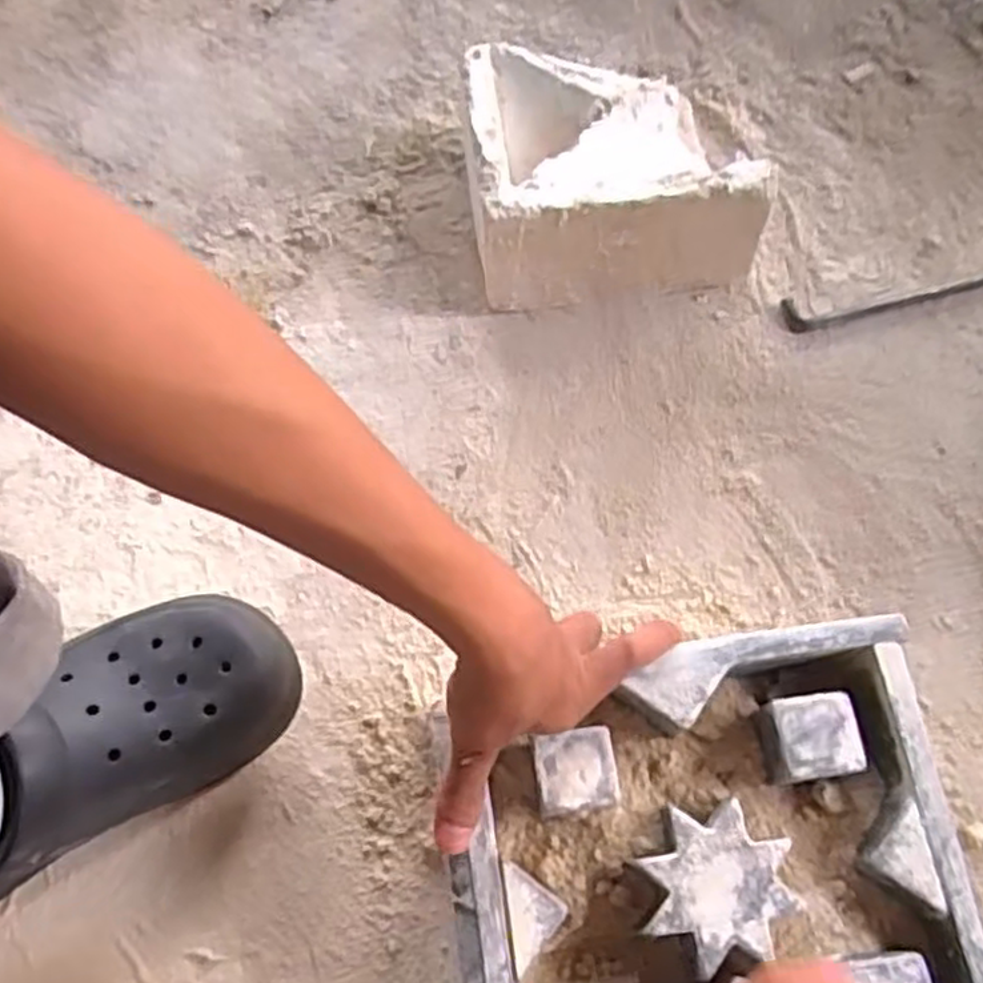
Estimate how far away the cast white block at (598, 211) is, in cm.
66.2
